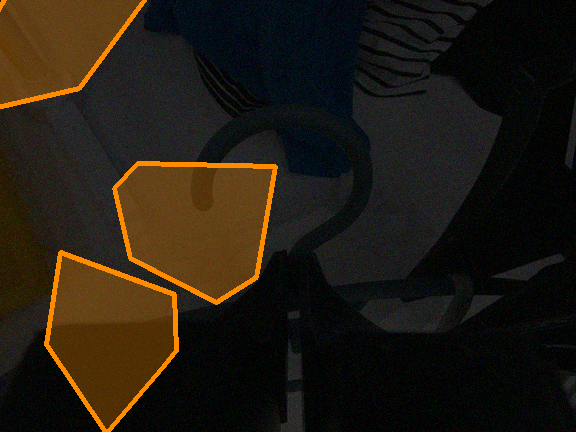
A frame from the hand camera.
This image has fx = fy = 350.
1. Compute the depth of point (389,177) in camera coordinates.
40.5 cm
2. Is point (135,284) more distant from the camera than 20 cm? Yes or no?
Yes
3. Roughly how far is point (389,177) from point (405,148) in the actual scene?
4.6 cm
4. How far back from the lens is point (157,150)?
37.7 cm
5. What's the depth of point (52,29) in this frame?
40.6 cm
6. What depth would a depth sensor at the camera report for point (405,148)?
42.1 cm
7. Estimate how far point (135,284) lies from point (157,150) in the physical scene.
14.3 cm
